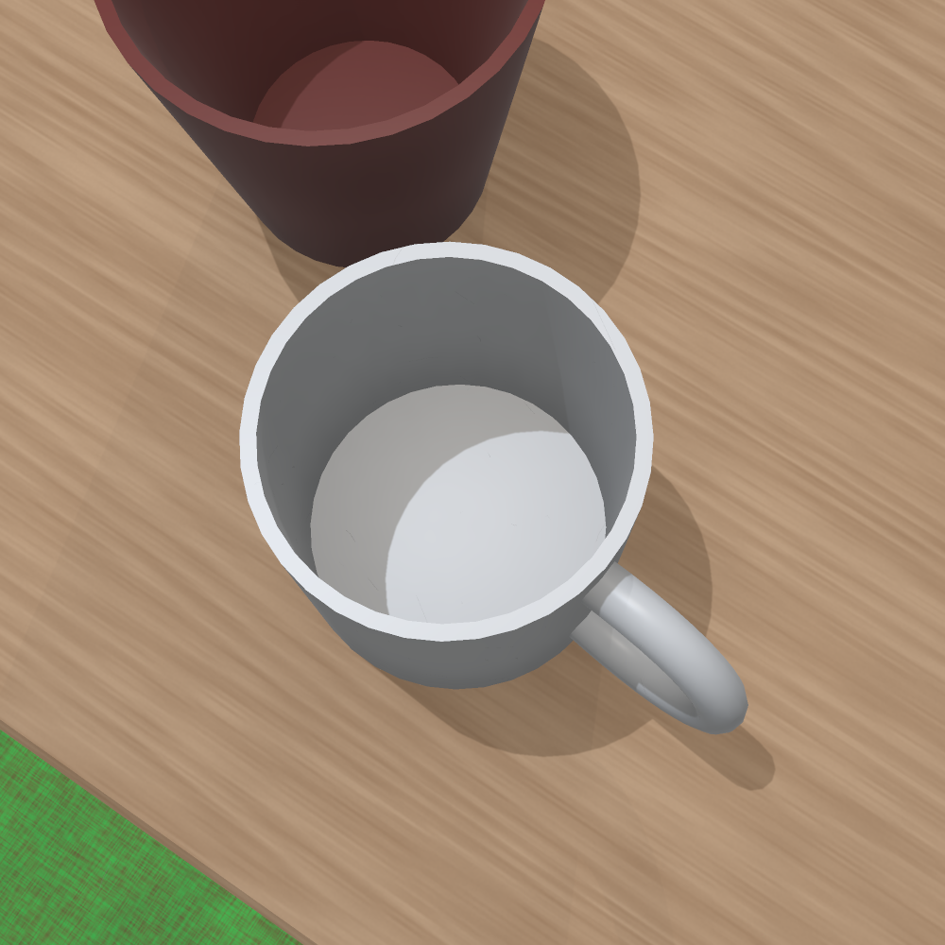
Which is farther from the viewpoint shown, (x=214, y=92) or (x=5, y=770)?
(x=5, y=770)

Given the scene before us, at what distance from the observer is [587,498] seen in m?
0.337

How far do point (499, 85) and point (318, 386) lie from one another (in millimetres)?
70

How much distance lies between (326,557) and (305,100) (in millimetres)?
114

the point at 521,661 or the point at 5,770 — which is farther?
the point at 5,770

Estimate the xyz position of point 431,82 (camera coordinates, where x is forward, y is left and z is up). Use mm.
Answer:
(363, 10, 96)

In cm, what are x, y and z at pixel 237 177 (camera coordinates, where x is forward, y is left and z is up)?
(30.2, 4.8, 6.0)

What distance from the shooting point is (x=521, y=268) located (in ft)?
0.880

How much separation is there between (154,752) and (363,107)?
0.162 m

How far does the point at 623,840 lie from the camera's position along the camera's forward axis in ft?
1.057

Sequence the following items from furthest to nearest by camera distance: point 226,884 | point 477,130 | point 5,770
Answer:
point 5,770
point 226,884
point 477,130

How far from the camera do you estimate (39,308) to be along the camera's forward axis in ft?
1.164

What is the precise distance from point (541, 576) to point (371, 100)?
12.5cm

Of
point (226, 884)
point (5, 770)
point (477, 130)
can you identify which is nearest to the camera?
point (477, 130)

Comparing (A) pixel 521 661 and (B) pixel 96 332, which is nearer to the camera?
(A) pixel 521 661

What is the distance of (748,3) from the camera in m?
0.371

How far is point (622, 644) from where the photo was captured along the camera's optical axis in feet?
1.011

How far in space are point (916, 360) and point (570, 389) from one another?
0.301 ft

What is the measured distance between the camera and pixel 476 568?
1.094ft

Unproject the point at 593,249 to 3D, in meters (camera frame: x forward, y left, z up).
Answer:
(0.356, -0.029, 0.054)

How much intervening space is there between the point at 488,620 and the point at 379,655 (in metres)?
0.051

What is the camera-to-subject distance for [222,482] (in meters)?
0.344

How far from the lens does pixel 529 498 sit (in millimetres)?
337
